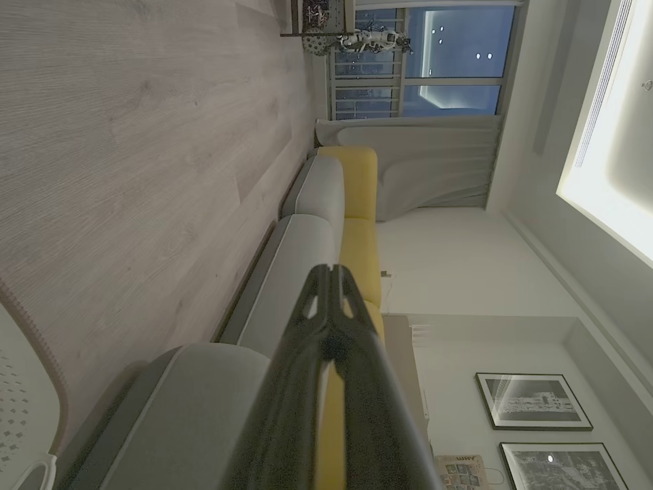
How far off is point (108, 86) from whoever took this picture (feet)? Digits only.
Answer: 2.1
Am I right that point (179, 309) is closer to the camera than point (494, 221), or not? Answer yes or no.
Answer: Yes.
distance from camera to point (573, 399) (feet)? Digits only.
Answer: 7.1
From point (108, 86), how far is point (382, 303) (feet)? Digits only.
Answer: 7.4
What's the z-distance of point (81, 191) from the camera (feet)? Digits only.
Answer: 2.0
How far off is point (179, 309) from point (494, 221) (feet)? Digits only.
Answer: 12.1
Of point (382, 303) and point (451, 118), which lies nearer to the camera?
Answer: point (382, 303)
